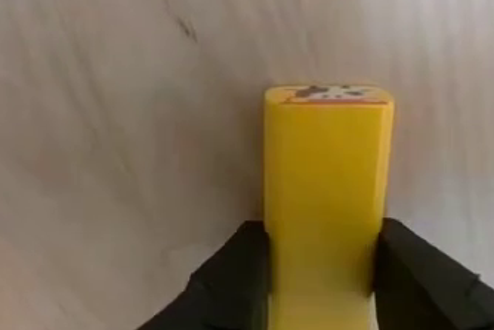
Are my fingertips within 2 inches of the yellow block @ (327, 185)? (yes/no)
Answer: yes
